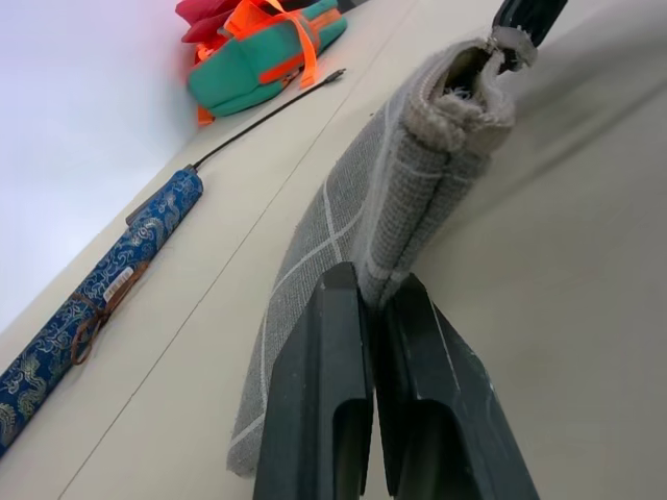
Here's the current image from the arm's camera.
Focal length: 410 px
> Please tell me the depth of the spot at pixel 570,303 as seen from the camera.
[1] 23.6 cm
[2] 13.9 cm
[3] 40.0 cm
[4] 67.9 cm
2
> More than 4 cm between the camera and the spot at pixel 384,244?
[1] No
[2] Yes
2
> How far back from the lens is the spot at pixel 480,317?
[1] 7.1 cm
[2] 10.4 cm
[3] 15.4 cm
3
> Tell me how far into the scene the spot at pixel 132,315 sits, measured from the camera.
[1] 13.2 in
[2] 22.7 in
1
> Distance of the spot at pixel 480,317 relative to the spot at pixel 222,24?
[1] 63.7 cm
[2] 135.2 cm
1
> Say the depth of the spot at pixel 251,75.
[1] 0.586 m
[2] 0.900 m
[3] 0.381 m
1
